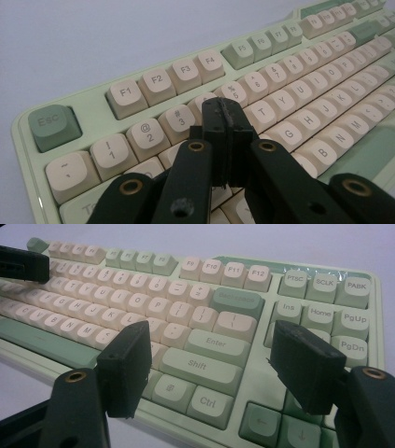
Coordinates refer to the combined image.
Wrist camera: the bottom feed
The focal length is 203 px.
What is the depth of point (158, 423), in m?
0.115
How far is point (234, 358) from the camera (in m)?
0.124
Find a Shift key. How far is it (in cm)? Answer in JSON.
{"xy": [198, 364], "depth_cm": 12.4}
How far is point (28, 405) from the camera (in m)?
0.155
